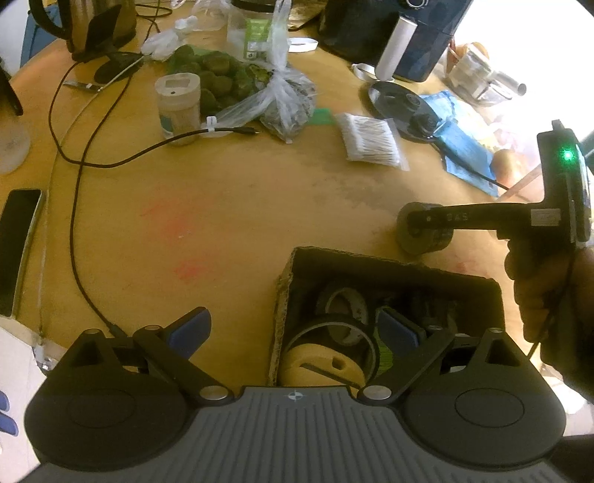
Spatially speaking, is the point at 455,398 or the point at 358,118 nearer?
the point at 455,398

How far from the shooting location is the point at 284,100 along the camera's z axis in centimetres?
29.1

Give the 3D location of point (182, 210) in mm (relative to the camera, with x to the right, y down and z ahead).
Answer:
(-111, -38, 249)

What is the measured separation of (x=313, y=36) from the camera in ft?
1.386

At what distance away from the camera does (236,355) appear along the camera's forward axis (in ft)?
0.684

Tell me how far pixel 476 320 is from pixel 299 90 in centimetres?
33.6

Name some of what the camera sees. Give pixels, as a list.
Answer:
- black cable [72, 226]
- black ring [334, 327]
- yellowish reel [319, 366]
- open cardboard box [390, 262]
- phone [19, 245]

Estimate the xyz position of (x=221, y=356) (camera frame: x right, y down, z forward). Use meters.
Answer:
(-0.062, 0.086, 0.207)

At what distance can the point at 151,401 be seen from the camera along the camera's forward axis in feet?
0.171

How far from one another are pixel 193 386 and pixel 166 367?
13mm

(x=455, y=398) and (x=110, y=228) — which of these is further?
(x=110, y=228)

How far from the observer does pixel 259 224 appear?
0.255m

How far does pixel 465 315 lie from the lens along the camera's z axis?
0.254 m

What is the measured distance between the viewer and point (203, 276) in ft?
0.750

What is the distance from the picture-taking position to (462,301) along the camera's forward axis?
0.840 ft

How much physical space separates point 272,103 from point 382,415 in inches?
12.43

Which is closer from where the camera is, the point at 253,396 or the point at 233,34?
the point at 253,396

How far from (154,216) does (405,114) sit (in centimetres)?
35.4
